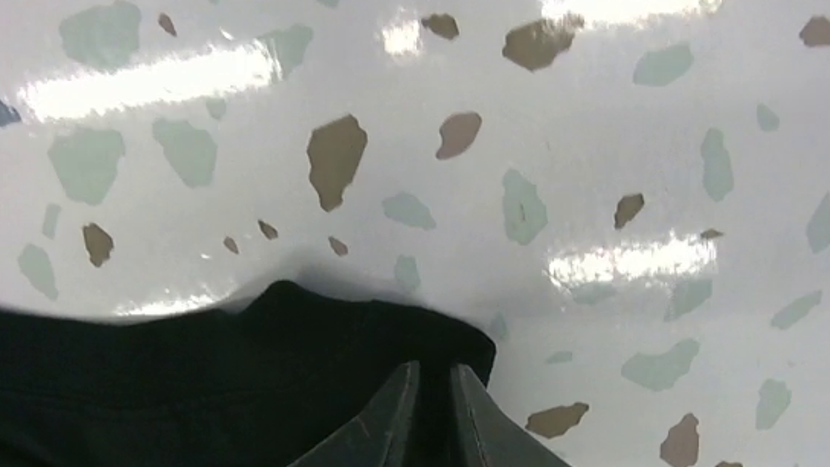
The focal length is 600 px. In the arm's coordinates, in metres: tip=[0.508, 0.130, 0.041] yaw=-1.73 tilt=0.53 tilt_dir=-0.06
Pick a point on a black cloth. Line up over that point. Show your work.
Black cloth: at (203, 392)
Spot straight below the gripper: (437, 340)
Offset right in the picture: about -0.071 m
Offset up in the picture: about -0.018 m
Picture right, in the arm's axes = (cos(yaw), sin(yaw)) = (cos(-1.73), sin(-1.73)) = (-0.159, -0.987)
Picture up, in the arm's axes = (-sin(yaw), cos(yaw)) = (0.987, -0.159)
Move = offset right * picture right + offset up * picture up = -0.071 * (-0.159, -0.987) + (-0.018) * (0.987, -0.159) = (-0.006, 0.073) m
Target = tip + move = (0.508, 0.130) + (-0.006, 0.073) = (0.502, 0.203) m
Length of the move = sqrt((-0.006)^2 + 0.073^2) = 0.073 m
Lined up before moving (within 0.02 m)? 0.073 >= 0.02, so no
